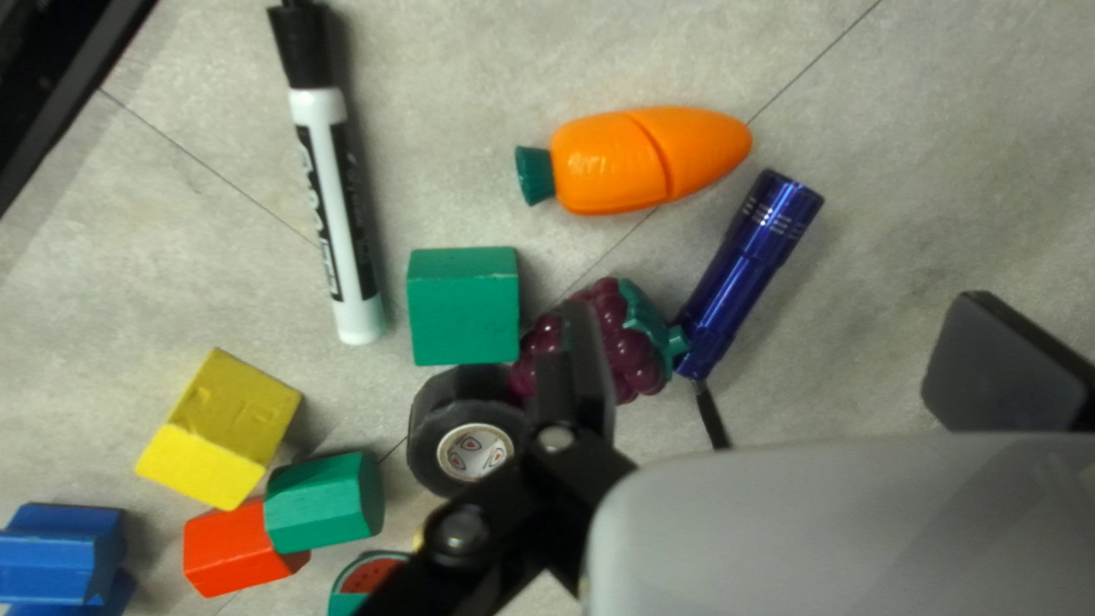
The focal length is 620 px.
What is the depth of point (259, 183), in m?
0.216
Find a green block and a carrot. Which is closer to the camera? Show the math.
Green block: pixel (462, 279), depth: about 21.5 cm
Carrot: pixel (629, 159), depth: about 19.4 cm
Depths: 19.4 < 21.5
Answer: carrot
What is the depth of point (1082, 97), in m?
0.230
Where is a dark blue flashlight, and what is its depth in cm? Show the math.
Position in the image: (781, 206)
Endpoints: (680, 374), (795, 181)
Size in pixels = sqrt((795 - 680)^2 + (374 - 181)^2) = 225 px
Physical size: about 8.6 cm
Distance from the camera = focal length * physical size / size in pixels = 620 * 8.6 / 225 = 23.7 cm
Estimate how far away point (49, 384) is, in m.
0.247
